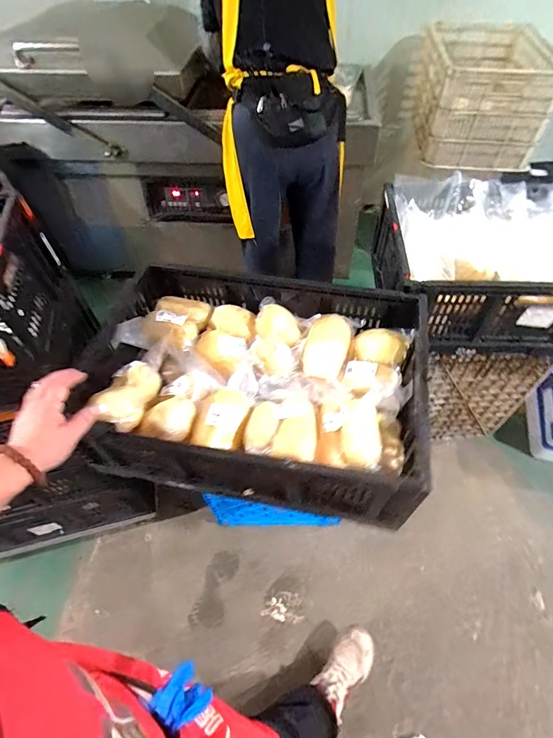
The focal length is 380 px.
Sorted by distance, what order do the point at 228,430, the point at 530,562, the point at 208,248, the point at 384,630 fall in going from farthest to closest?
1. the point at 208,248
2. the point at 530,562
3. the point at 384,630
4. the point at 228,430

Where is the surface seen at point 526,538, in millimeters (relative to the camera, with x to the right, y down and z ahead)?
(808, 548, 1211)

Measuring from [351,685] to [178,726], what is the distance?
714 mm

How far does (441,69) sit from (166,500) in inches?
64.02

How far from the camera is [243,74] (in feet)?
3.373

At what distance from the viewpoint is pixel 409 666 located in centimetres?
102.3

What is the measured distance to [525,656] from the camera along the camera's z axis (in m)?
1.041

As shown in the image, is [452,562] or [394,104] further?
[394,104]

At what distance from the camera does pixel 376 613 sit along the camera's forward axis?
108.6 centimetres

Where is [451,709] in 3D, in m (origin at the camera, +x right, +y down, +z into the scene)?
(0.454, 0.882, 0.982)

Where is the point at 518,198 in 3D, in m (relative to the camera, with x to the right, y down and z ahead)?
(0.607, -0.427, 0.930)

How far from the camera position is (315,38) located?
0.995m

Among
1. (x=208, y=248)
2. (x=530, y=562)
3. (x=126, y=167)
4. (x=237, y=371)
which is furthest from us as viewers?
(x=208, y=248)

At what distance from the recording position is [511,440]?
1.364 meters

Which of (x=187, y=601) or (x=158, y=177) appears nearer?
(x=187, y=601)

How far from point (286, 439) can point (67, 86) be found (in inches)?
52.93

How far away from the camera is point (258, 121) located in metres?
1.036

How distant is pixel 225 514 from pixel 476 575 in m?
0.787

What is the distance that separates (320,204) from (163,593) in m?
1.344

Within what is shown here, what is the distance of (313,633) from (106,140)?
173.9 centimetres

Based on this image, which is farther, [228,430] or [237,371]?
[237,371]

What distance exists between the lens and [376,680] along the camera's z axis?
0.995 metres

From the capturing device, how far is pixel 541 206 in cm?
91.2
